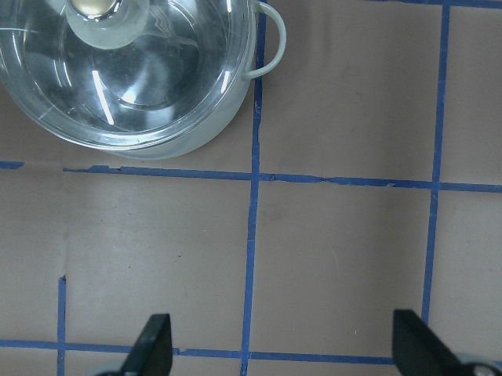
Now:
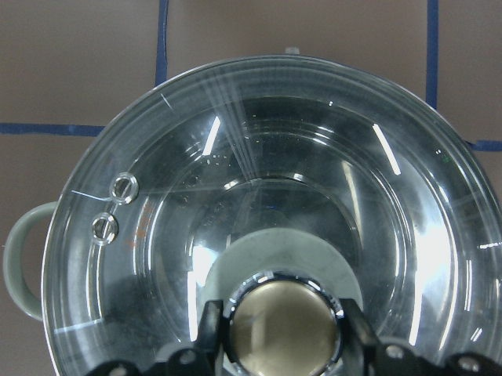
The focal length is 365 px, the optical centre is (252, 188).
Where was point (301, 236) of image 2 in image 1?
out of view
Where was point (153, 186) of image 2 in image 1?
out of view
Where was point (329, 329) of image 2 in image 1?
out of view
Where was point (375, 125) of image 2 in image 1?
out of view
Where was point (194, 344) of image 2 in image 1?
on the gripper
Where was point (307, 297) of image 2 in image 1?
out of view
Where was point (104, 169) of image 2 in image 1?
out of view
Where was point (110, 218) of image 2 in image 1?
out of view
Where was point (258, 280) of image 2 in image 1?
out of view
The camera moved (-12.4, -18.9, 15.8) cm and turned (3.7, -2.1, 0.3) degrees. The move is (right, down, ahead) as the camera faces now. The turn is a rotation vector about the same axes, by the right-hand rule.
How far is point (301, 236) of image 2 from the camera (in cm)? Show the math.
Same point in image 1: out of view, so can't triangulate
Depth: about 15.6 cm
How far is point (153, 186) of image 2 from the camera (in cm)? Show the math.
Same point in image 1: out of view, so can't triangulate
Depth: about 19.7 cm
